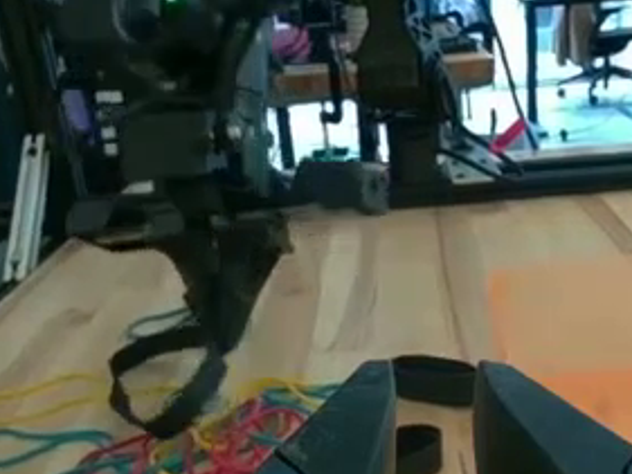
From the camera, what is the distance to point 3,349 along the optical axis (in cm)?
54.5

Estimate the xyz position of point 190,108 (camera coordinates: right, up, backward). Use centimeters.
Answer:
(-6.2, 6.4, -37.9)

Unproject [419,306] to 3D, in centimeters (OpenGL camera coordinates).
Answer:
(7.5, -5.0, -52.6)

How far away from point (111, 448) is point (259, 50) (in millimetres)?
247

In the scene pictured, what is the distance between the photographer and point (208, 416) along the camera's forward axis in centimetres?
42.1

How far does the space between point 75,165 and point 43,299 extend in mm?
185

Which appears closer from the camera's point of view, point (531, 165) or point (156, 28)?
point (156, 28)

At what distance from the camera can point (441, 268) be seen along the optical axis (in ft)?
1.913

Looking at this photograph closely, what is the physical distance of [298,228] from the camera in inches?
28.27

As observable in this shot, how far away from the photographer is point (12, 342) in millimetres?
555

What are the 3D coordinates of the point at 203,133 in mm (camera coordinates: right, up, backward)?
(-55, 51, -376)

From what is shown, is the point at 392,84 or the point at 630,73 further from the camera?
the point at 630,73

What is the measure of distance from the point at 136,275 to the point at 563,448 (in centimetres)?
60.3

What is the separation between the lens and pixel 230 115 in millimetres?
401

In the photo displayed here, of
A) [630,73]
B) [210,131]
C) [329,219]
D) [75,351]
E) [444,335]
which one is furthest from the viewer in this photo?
[630,73]

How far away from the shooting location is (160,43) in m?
0.385

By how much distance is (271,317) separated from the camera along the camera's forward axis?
53.8 cm

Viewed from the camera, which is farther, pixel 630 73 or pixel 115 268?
pixel 630 73

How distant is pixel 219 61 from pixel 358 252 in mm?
271

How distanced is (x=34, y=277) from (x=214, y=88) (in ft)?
1.204

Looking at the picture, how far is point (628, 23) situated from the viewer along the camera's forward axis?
4.052 meters

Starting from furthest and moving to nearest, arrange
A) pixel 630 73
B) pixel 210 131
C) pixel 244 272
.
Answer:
pixel 630 73 > pixel 244 272 > pixel 210 131

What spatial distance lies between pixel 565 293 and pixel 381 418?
35.1cm
